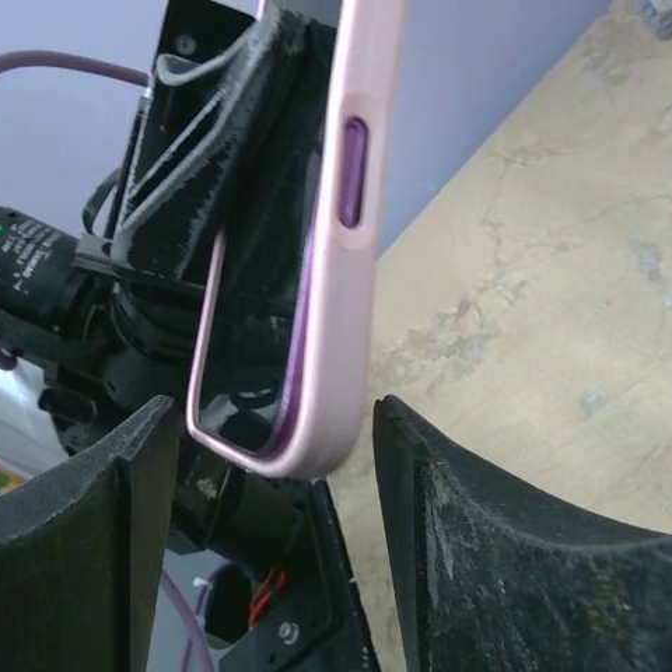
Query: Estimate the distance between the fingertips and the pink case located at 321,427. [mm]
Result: 55
